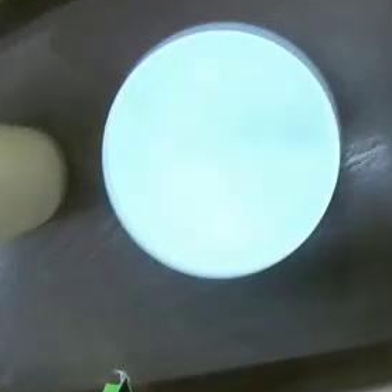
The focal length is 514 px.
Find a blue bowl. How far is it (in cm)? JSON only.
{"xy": [221, 153], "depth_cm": 23.3}
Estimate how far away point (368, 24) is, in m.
0.256
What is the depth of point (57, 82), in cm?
29.4
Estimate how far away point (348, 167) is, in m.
0.275
